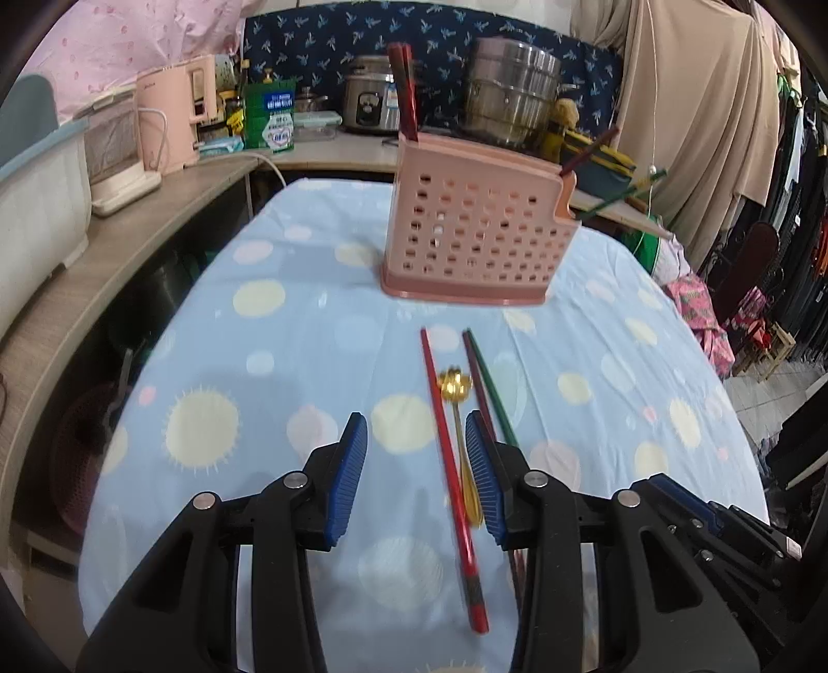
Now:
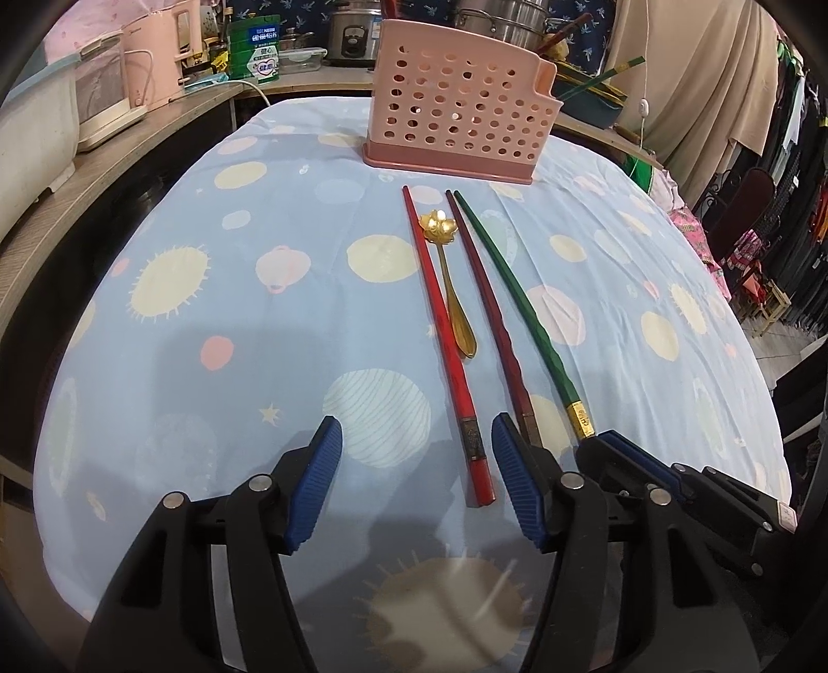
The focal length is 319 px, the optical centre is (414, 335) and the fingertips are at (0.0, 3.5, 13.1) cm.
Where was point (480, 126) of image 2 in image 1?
[498, 256]
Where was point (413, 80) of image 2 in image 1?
[433, 213]
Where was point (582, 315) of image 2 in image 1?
[579, 464]
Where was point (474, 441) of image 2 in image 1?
[476, 592]
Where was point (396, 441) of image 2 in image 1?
[415, 594]
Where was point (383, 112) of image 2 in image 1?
[402, 243]
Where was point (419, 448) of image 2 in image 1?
[434, 598]
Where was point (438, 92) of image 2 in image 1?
[458, 225]
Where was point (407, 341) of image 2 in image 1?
[424, 508]
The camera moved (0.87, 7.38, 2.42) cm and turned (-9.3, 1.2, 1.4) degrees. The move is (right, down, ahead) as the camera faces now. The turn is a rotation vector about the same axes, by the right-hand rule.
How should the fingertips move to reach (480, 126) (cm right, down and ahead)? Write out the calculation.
Same point in image 1: (498, 256)
Lens distortion: too large to triangulate
Depth by eye ≈ 24.5 cm
Right of the camera ≈ 6.1 cm
Down from the camera ≈ -19.4 cm
From the fingertips = (right, down, depth) - fingertips = (6.1, -19.4, 24.5) - (0.0, 3.5, 13.1) = (6.1, -22.9, 11.4) cm
Between the fingers? no
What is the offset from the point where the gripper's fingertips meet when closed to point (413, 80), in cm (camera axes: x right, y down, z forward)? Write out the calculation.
Same point in image 1: (433, 213)
Lens distortion: too large to triangulate
Depth by eye ≈ 20.3 cm
Right of the camera ≈ -0.1 cm
Down from the camera ≈ -21.3 cm
From the fingertips = (right, down, depth) - fingertips = (-0.1, -21.3, 20.3) - (0.0, 3.5, 13.1) = (-0.1, -24.8, 7.2) cm
Between the fingers? no
